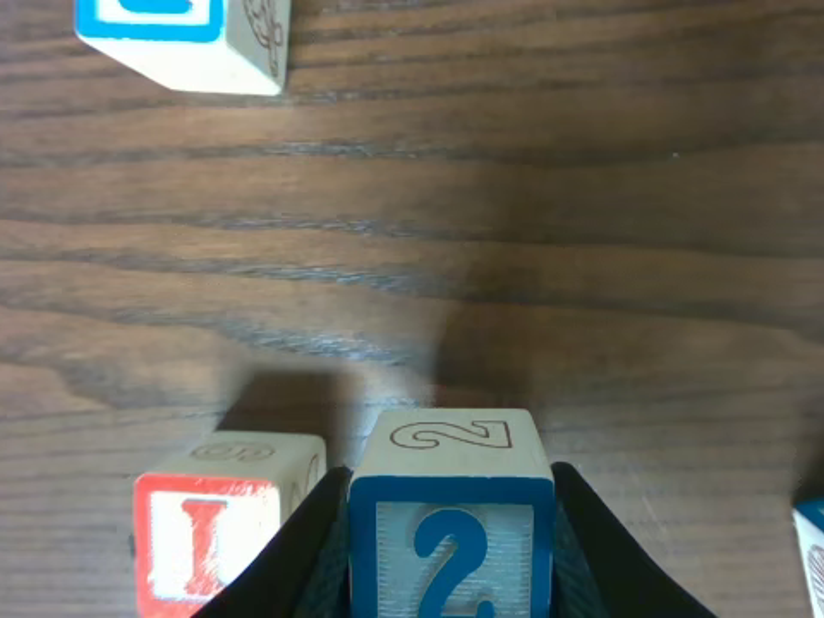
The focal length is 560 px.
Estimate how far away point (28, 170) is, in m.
0.140
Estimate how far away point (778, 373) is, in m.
0.123
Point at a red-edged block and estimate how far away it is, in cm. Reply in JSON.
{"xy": [215, 503], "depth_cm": 10.7}
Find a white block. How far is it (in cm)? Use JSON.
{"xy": [203, 45], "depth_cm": 10.2}
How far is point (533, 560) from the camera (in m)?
0.078
